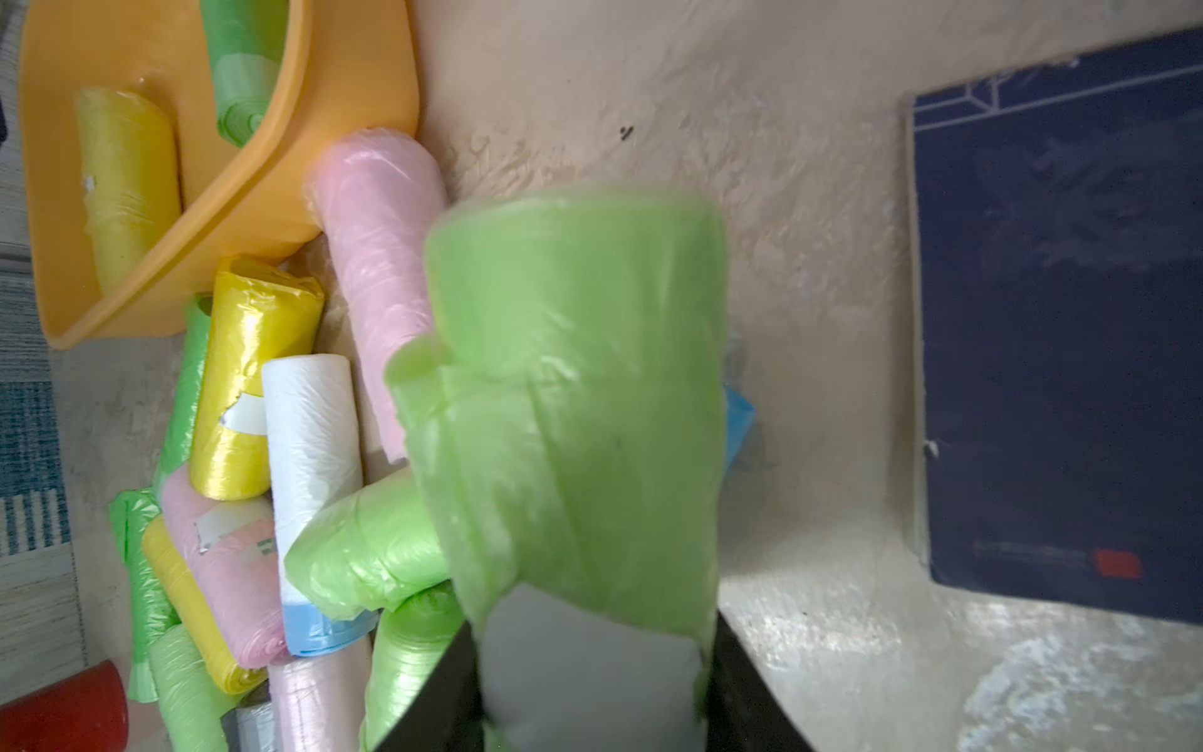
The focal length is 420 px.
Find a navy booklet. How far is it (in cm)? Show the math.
Pixel: (1059, 152)
Opposite edges: (1055, 62), (1055, 600)
Span in the image = 600 - 62 = 538 px
Real span ≈ 13.4 cm
Distance from the camera = focal length × real span / span in the image = 420 × 13.4 / 538 = 10.5 cm
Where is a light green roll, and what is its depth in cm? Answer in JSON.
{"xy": [194, 706], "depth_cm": 28.2}
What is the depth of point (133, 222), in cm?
31.5
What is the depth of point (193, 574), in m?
0.264
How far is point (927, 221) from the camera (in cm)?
12.6
